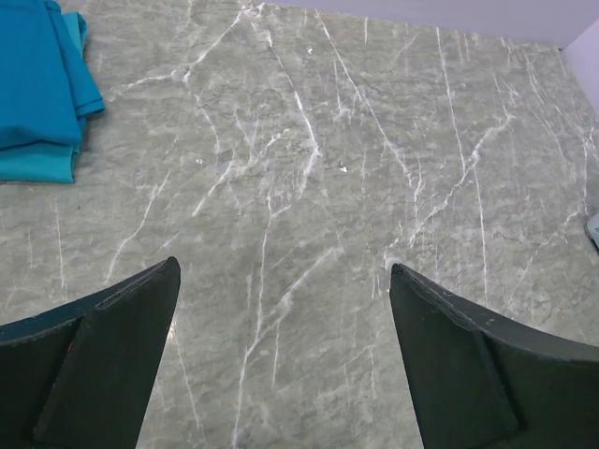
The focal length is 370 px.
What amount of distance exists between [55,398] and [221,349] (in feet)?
0.904

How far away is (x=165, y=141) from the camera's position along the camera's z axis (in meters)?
0.402

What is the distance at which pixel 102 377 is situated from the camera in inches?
3.62

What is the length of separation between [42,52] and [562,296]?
676mm

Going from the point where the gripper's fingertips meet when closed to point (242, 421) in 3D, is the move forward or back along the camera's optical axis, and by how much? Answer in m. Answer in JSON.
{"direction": "forward", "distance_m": 0.171}

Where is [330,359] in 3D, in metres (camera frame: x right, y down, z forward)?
(0.033, 0.133, 0.366)

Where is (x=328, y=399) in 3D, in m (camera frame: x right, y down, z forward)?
(0.030, 0.166, 0.350)

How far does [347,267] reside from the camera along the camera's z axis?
41.1 centimetres

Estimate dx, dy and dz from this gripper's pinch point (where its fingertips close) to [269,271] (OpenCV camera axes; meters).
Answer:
(-0.024, 0.029, 0.232)

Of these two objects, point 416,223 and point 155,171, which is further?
point 416,223

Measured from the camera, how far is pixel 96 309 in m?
0.092

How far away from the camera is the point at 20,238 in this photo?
1.054ft

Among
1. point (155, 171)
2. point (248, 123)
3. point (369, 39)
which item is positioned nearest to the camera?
point (155, 171)

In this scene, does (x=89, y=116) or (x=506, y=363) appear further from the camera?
(x=89, y=116)

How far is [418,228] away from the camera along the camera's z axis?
464 mm

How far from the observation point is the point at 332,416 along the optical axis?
345 millimetres

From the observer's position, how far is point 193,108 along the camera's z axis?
430 millimetres

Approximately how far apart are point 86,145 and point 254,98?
0.201 metres

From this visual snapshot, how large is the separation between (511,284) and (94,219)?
19.61 inches

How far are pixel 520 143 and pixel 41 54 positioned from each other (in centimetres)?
66.5

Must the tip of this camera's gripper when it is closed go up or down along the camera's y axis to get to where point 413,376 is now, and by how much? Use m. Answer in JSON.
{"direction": "down", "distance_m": 0.031}

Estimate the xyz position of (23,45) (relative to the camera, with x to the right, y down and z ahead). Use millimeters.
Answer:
(-260, -172, 344)

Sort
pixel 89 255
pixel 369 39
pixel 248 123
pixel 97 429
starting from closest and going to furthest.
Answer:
pixel 97 429 < pixel 89 255 < pixel 248 123 < pixel 369 39

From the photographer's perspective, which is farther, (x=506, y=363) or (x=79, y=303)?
(x=79, y=303)

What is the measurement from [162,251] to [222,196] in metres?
0.086

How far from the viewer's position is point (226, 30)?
49.4cm

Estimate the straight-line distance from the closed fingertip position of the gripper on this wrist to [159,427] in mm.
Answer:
238
